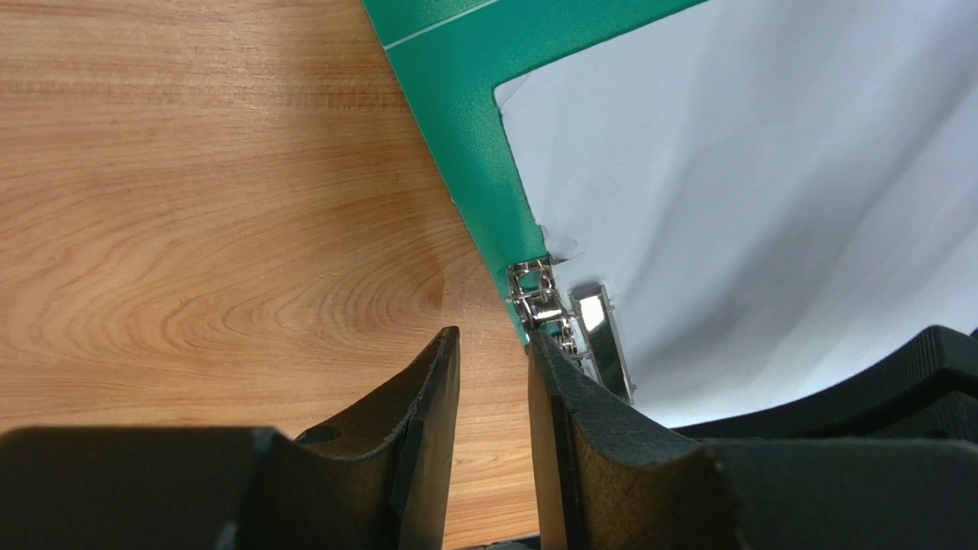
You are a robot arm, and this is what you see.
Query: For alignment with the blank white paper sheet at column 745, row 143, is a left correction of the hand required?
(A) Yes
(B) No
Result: B
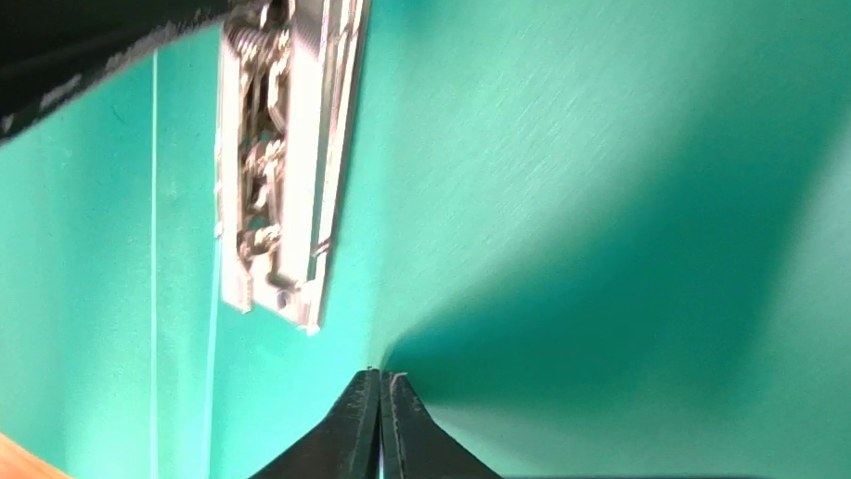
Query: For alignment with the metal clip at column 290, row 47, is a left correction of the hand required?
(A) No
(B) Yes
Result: B
